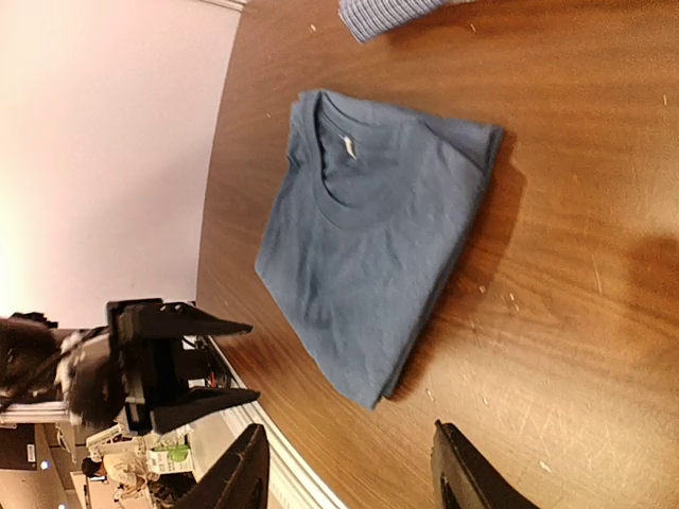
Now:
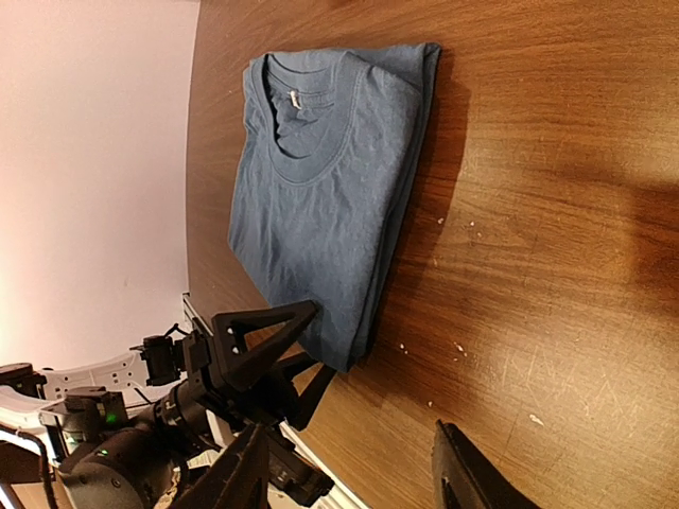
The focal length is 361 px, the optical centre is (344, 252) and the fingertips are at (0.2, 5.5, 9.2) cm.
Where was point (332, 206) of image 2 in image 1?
[382, 261]
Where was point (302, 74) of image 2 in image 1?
[361, 124]
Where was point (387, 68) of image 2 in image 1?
[456, 145]
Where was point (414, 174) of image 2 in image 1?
[463, 244]
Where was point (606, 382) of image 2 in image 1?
[608, 441]
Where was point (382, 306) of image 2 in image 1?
[414, 355]
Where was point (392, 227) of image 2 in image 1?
[437, 289]
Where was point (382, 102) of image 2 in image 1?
[449, 178]
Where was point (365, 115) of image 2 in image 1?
[429, 185]
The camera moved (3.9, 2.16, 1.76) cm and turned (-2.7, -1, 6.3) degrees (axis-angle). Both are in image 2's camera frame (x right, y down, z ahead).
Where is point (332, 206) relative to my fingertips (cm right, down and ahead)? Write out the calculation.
Match in image 1: (382, 261)
Lens distortion: small
Without the rotation = (382, 261) rotated by (2.7, 1, -6.3) degrees = (388, 239)
Shift in x = 388 - 332 = 56 px
Pixels from centre = 388 - 344 = 44 px
Depth = (focal length * move right - pixels from centre * move ahead) / shift = (361 * 3.9 - 44 * 1.76) / 56 = (1407.9 - 77.44) / 56 = 1330.46 / 56 = 23.8 cm
Right of the camera = (x - centre x) * depth / focal length = (332 - 344) * 23.8 / 361 = -0.8 cm
Down from the camera = (y - centre y) * depth / focal length = (206 - 252) * 23.8 / 361 = -3.0 cm
From the fingertips = (right, down, depth) - fingertips = (-0.8, -3.0, 23.8) - (0.2, 5.5, 9.2) = (-1.0, -8.5, 14.6) cm
Is that point where the fingertips would close? no
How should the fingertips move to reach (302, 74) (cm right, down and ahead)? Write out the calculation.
Match in image 1: (361, 124)
Lens distortion: too large to triangulate
Depth by eye ≈ 25.9 cm
Right of the camera ≈ -3.3 cm
Down from the camera ≈ -14.0 cm
From the fingertips = (right, down, depth) - fingertips = (-3.3, -14.0, 25.9) - (0.2, 5.5, 9.2) = (-3.5, -19.5, 16.7) cm
Is that point where the fingertips would close? no
